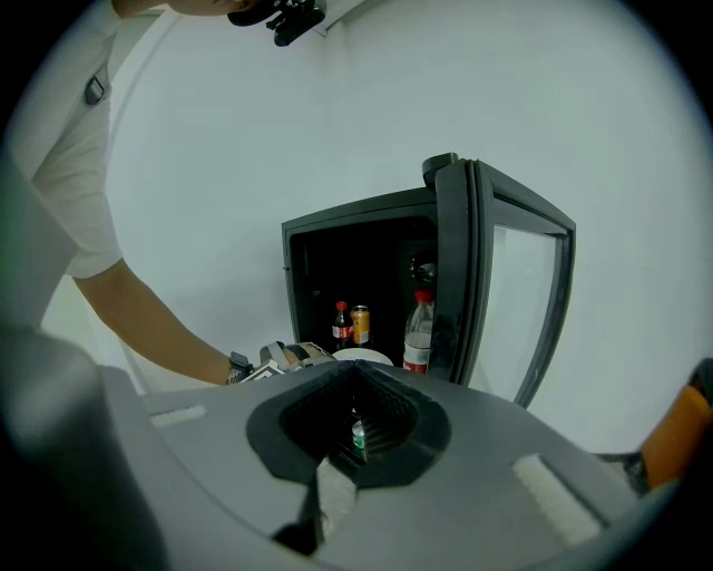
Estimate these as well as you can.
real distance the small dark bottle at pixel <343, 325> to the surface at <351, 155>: 73.7 centimetres
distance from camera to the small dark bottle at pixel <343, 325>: 44.7 centimetres
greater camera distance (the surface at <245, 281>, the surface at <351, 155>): the surface at <351, 155>
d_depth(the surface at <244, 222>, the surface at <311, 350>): 24.9 centimetres
